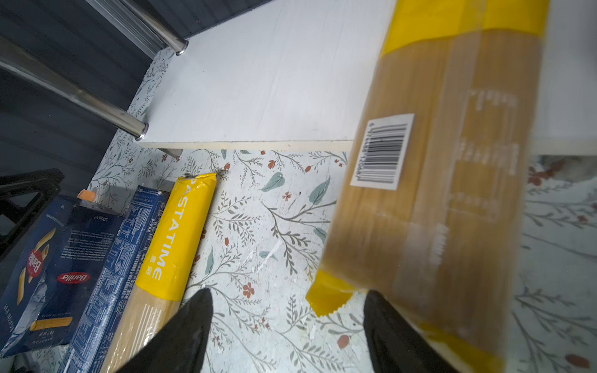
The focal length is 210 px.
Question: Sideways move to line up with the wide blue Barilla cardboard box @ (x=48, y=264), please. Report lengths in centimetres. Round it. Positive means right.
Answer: -35

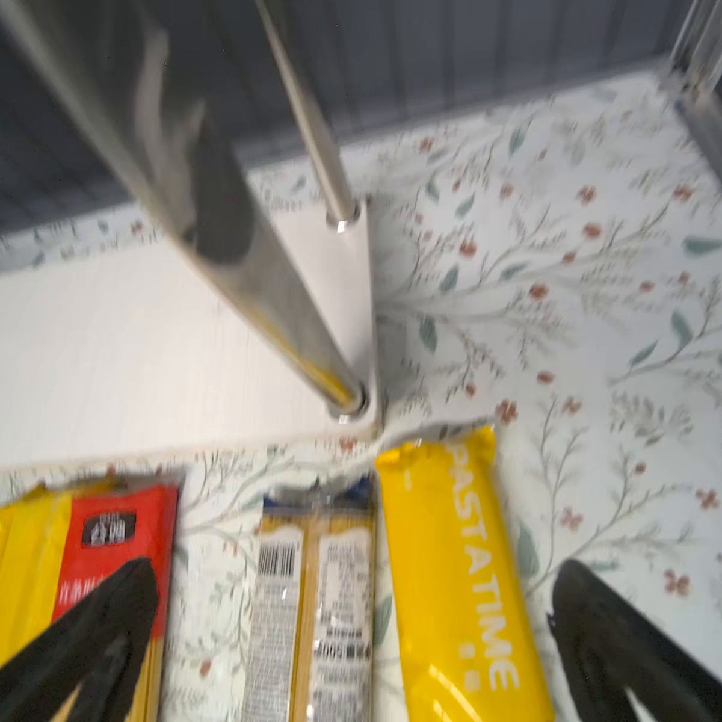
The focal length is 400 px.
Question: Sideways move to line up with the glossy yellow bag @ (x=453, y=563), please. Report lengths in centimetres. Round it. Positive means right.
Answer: 6

